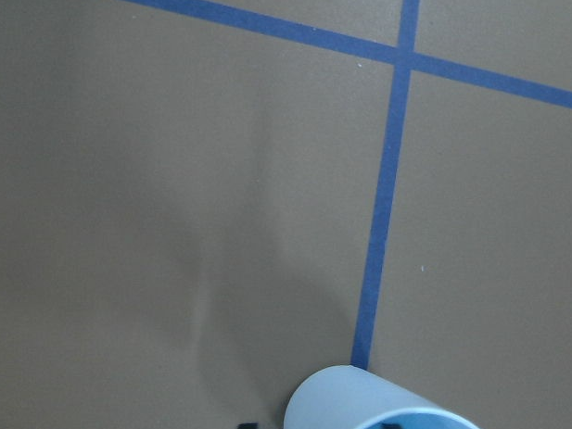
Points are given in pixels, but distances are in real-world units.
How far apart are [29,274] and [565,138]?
0.298m

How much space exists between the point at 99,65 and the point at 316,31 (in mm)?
110

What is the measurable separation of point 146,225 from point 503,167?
198mm

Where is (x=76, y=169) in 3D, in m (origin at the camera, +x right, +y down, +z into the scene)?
(-0.099, -0.021, 0.204)

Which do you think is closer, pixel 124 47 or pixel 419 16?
pixel 124 47

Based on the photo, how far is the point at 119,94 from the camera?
20.8 cm

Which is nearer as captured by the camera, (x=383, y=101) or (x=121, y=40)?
(x=121, y=40)

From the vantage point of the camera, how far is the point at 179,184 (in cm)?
21.2

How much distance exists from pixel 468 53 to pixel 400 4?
48mm

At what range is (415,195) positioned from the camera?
23.5 cm

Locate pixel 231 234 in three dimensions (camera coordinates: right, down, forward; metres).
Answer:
(-0.027, 0.010, 0.216)

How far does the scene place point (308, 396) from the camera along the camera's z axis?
20.0 centimetres

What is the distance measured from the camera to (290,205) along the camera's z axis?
0.222 metres

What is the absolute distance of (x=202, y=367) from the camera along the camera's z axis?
0.695ft

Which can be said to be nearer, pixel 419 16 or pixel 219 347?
pixel 219 347

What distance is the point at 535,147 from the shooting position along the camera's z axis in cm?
25.0

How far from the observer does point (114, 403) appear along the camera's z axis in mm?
204

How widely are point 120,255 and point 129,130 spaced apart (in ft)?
0.199

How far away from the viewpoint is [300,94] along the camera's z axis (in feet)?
0.737

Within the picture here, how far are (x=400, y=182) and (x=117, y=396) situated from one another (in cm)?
17.9

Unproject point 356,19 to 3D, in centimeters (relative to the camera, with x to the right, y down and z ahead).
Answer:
(3.8, -10.5, 23.1)
